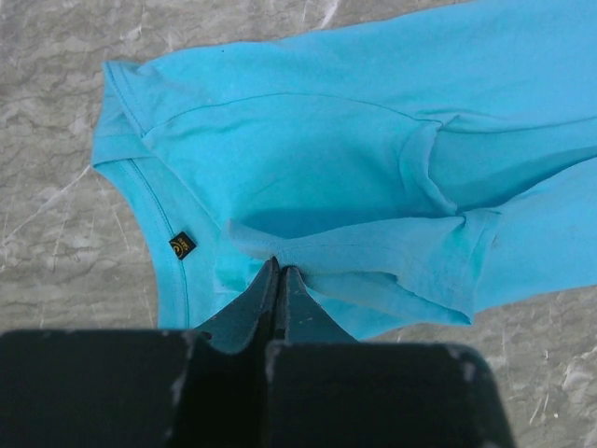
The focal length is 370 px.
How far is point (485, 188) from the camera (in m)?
0.272
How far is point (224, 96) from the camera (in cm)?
26.1
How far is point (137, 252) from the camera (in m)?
0.279
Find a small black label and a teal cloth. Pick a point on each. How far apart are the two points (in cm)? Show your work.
Small black label: pixel (181, 243), depth ~ 27.1 cm
Teal cloth: pixel (407, 156), depth ~ 26.0 cm
Gap in the image plane ~ 17.6 cm
Depth gap = 27.1 - 26.0 = 1.1 cm
Total distance = sqrt(gap in the image plane**2 + depth gap**2) = sqrt(17.6**2 + 1.1**2) = 17.6 cm
